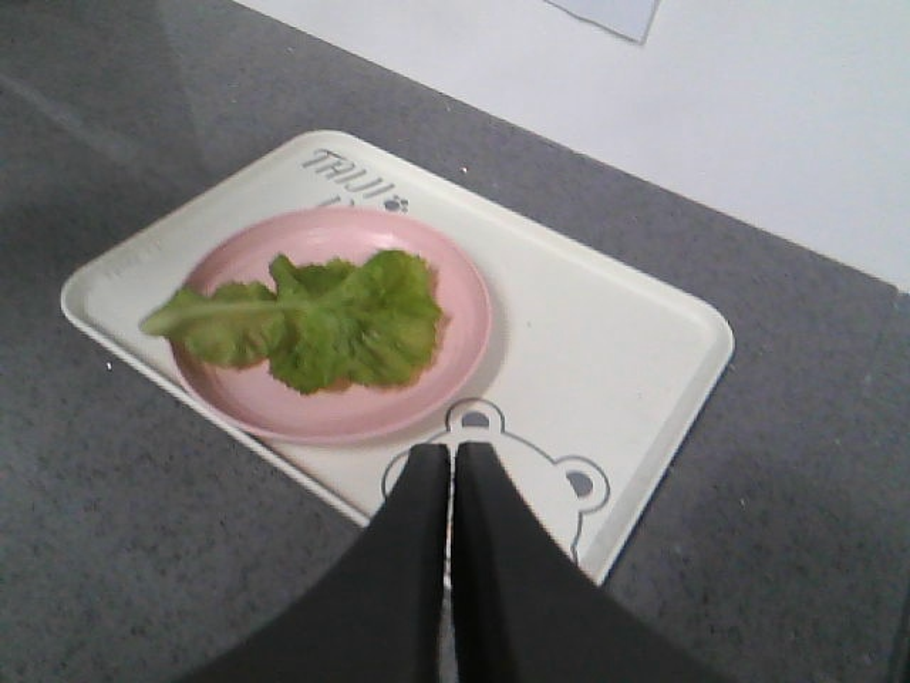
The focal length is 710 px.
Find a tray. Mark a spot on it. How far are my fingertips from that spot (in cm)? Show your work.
Where the fingertips would meet: at (454, 495), depth ≈ 12.0 cm
Tray: at (602, 366), depth ≈ 46.3 cm
Forward = object depth - fingertip depth = 46.3 - 12.0 = 34.3 cm
Right of the fingertips ≈ 9.7 cm
Down from the fingertips ≈ 0.1 cm
Distance = √(forward² + right² + down²) = √(34.3² + 9.7² + 0.1²) = 35.6 cm
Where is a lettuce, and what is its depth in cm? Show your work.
Location: (336, 323)
Edges: (143, 330), (439, 318)
Size in pixels = √((439 - 143)² + (330 - 318)²) = 296 px
Physical size ≈ 17.4 cm
Distance from the camera = focal length × physical size / size in pixels = 710 × 17.4 / 296 = 41.7 cm
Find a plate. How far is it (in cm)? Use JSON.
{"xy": [250, 399], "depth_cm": 41.9}
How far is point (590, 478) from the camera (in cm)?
40.7
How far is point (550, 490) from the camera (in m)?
0.400
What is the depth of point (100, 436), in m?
0.403
